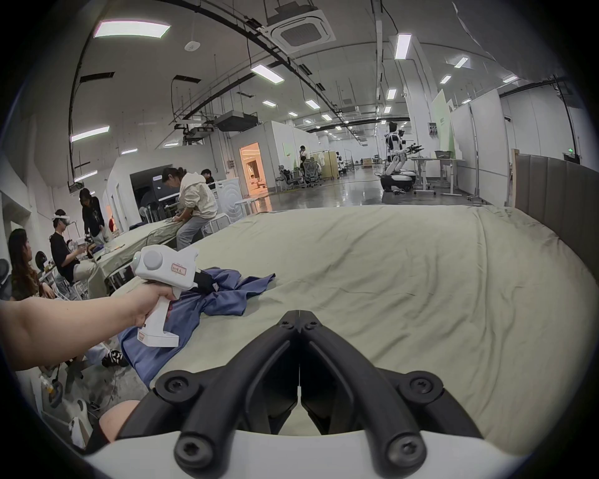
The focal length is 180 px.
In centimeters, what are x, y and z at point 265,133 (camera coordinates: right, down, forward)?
(-144.9, -453.7, 662.8)

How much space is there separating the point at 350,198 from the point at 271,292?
12.018ft

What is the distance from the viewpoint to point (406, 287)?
322mm

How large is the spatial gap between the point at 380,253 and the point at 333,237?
19.9 centimetres

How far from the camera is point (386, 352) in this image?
0.208 m

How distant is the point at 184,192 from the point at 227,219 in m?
0.588

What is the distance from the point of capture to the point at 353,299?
332 millimetres

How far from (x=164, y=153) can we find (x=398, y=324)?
27.250 feet

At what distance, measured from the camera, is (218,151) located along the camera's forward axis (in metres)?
6.873

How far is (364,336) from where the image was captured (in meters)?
0.246

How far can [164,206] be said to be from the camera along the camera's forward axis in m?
5.016

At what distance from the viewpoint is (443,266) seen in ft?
1.139

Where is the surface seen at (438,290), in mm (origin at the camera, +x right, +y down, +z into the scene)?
(287, 105, 284)

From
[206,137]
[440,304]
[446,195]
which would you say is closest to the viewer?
[440,304]

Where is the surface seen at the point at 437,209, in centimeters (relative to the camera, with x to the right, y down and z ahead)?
(73.1, -16.0, 74.7)

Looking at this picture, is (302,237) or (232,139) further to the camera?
(232,139)

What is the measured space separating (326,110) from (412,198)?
21.846 ft

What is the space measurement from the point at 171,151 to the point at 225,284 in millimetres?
8079

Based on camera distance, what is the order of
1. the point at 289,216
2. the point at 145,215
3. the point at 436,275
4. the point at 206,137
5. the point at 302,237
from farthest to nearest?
the point at 206,137 → the point at 145,215 → the point at 289,216 → the point at 302,237 → the point at 436,275

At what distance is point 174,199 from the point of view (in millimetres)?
5293

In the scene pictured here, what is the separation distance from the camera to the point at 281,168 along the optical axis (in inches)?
261.55

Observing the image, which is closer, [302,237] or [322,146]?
[302,237]

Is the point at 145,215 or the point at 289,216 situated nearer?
the point at 289,216
